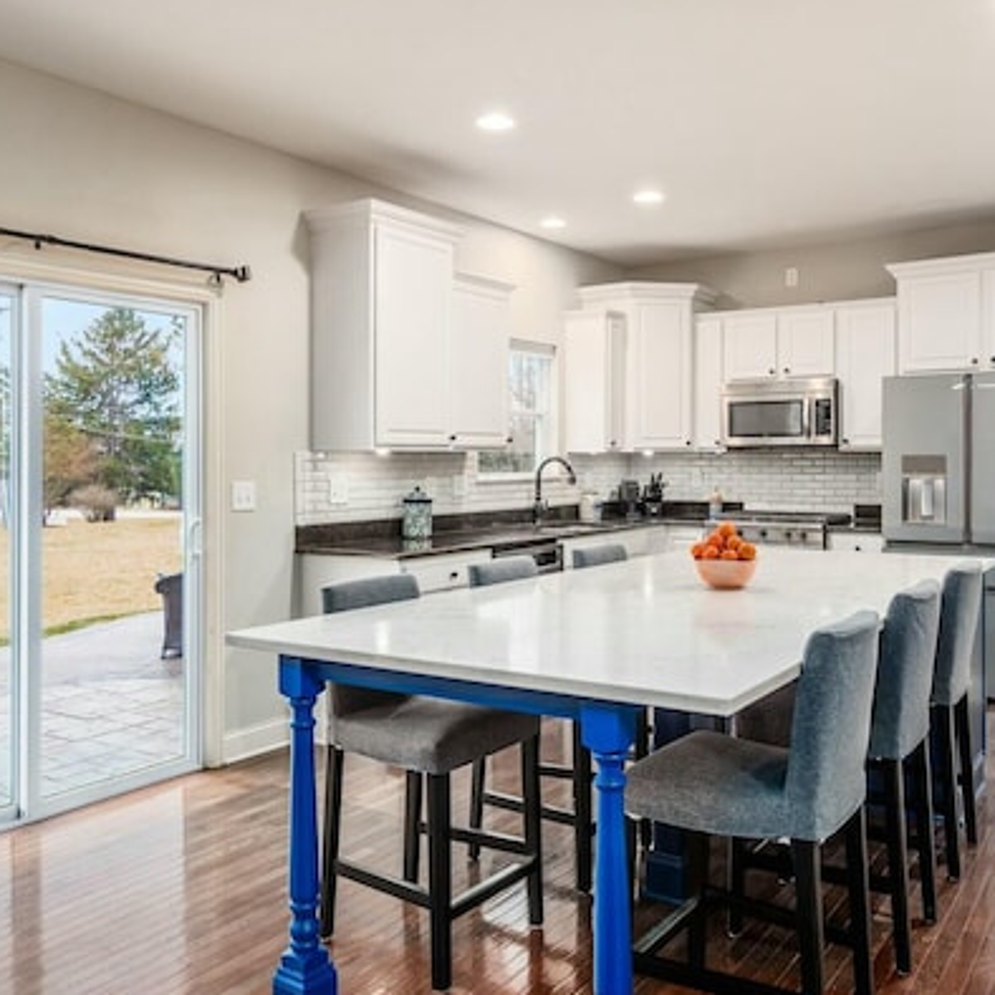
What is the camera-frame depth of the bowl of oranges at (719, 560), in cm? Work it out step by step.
Edge pixels: (703, 536), (746, 586)
True size across the view ≈ 22.0 cm
Size in the image = sqrt((746 - 703)^2 + (586 - 536)^2) = 66 px
Focal length ≈ 1020 px
Depth = focal length * true size / size in the image = 1020 * 22.0 / 66 = 340.0 cm
